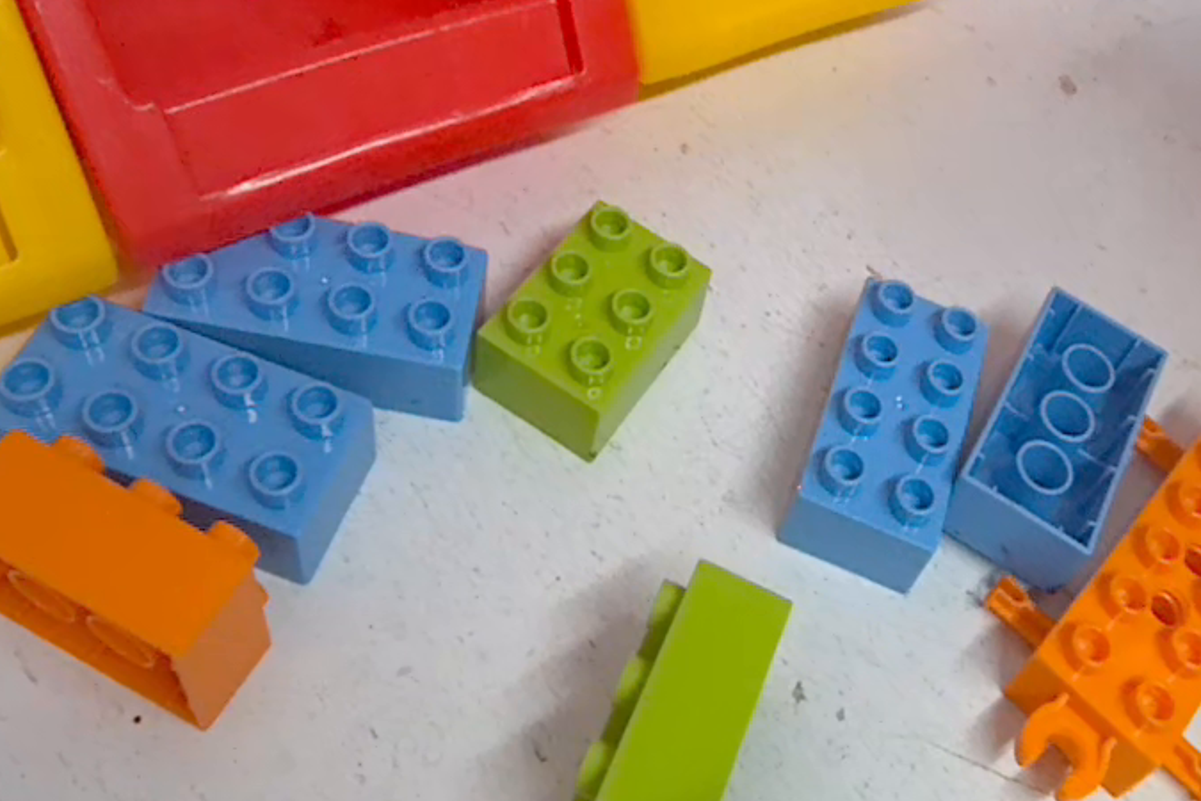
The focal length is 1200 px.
The breadth of the blue brick @ 337,298 is about 0.033 m.
The longest visible dimension of the blue brick @ 337,298 is 0.063 m.
The straight-line distance between the blue brick @ 337,298 and the orange lego @ 1120,675 is 0.176 m.
